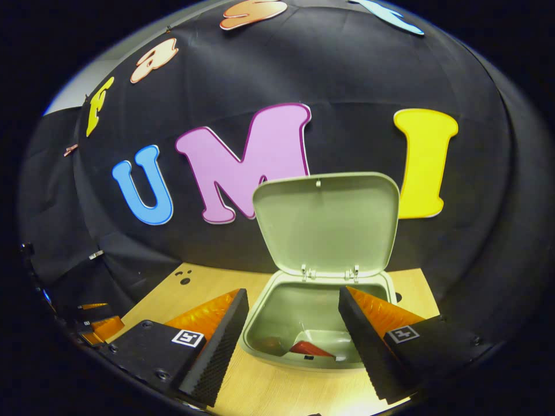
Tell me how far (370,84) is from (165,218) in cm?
73.1

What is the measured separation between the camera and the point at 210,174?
0.439 m

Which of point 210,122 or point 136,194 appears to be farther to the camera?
point 136,194

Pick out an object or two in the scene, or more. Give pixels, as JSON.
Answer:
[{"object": "pop can", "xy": [308, 348]}]

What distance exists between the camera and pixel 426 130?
24.8 cm

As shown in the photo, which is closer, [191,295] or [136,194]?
[136,194]

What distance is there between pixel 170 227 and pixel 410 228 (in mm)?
786

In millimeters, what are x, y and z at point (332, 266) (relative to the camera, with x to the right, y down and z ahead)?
(86, 106, 273)

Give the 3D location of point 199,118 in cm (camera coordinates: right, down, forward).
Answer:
(-19.1, -24.5, 36.7)

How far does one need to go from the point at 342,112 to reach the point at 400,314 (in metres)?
0.362

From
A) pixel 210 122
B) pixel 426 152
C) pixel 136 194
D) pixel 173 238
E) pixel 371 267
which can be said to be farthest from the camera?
pixel 173 238

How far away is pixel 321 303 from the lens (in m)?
0.341

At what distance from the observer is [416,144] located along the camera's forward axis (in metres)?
0.274

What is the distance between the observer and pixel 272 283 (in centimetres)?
28.9

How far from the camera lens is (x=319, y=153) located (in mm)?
353

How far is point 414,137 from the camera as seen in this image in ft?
0.878

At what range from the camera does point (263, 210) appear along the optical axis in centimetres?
25.3

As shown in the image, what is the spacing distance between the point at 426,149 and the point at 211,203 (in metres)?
0.550
